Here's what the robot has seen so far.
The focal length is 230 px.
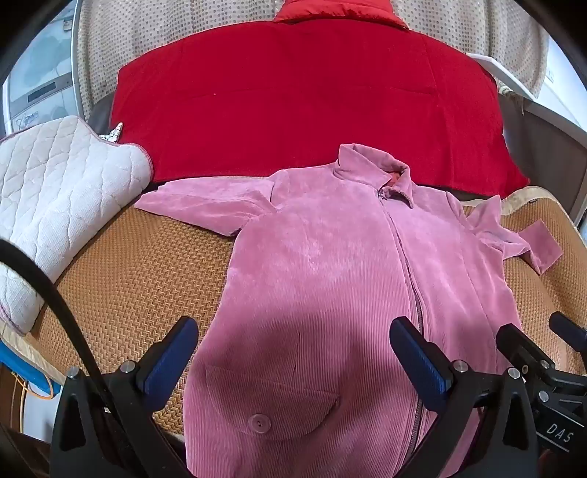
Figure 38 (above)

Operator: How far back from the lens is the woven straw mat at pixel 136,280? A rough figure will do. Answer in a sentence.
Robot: From the viewpoint of this photo, the woven straw mat at pixel 136,280 is 25 centimeters away.
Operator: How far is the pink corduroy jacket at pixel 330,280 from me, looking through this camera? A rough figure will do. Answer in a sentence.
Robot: The distance between the lens and the pink corduroy jacket at pixel 330,280 is 24 centimeters.
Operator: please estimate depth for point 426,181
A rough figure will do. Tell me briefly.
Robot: The range from the camera to point 426,181 is 44 centimeters.
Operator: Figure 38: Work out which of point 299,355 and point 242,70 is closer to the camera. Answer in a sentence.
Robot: Of point 242,70 and point 299,355, the one nearer the lens is point 299,355.
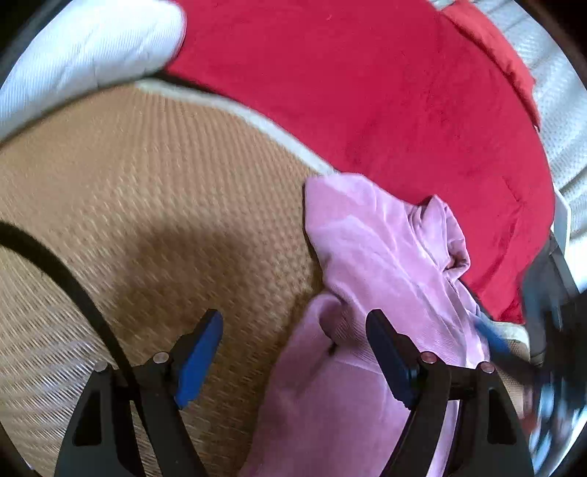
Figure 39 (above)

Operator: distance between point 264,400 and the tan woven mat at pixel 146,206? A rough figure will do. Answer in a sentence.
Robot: The distance of point 264,400 from the tan woven mat at pixel 146,206 is about 15 centimeters.
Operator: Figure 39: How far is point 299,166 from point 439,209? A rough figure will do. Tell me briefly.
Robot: The distance separating point 299,166 and point 439,209 is roughly 25 centimeters.
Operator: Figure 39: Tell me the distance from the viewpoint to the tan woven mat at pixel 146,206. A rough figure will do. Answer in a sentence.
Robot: In camera coordinates, the tan woven mat at pixel 146,206 has a depth of 13 centimeters.
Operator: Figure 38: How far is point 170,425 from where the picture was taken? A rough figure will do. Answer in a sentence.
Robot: From the look of it, point 170,425 is 13 centimeters from the camera.
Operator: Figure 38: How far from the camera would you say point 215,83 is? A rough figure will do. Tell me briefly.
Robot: Looking through the camera, point 215,83 is about 46 centimeters away.
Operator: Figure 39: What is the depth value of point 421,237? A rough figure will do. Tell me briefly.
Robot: From the lens, point 421,237 is about 31 centimeters away.
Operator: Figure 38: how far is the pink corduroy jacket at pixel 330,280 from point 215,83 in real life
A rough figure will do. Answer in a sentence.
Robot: The Euclidean distance from point 215,83 to the pink corduroy jacket at pixel 330,280 measures 59 centimeters.
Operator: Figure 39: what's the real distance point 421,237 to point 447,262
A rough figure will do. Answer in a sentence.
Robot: In the real scene, point 421,237 and point 447,262 are separated by 9 centimeters, point to point.
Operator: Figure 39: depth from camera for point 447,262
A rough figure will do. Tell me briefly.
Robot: The picture puts point 447,262 at a depth of 34 centimeters.
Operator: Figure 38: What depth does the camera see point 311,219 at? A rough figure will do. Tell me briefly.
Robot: Point 311,219 lies at roughly 32 centimeters from the camera.
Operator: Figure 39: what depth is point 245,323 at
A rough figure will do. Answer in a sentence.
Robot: Relative to the camera, point 245,323 sits at a depth of 13 centimeters.
